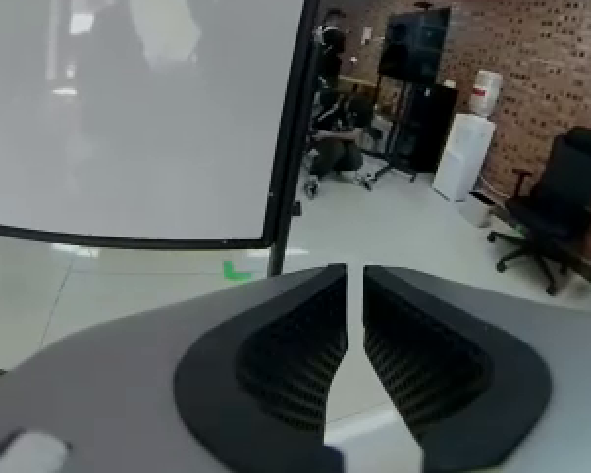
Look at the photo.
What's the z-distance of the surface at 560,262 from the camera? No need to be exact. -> 1.7 meters
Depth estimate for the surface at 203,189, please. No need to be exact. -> 0.4 meters
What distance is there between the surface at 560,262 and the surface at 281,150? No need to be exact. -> 2.3 meters
